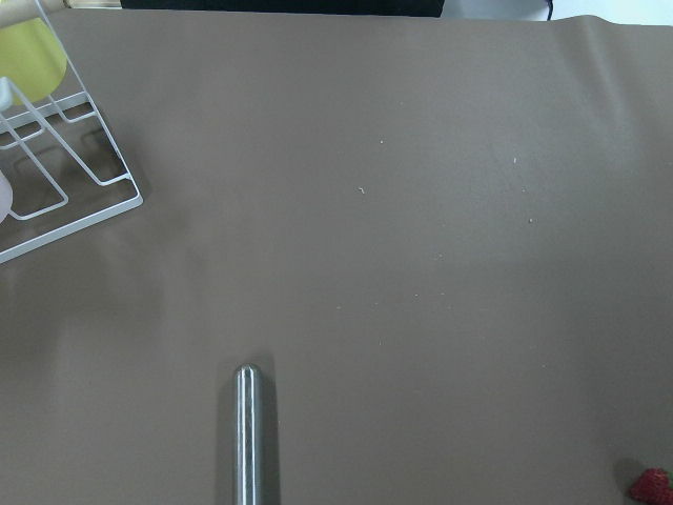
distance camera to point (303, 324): 44 cm
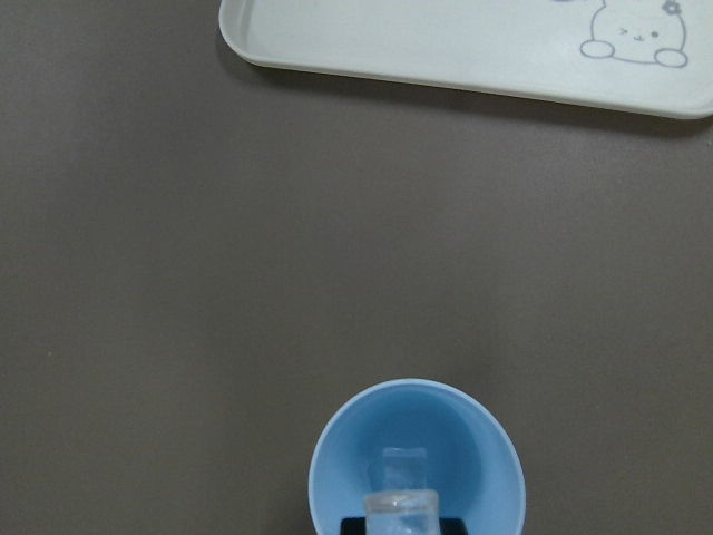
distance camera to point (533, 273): 28 cm
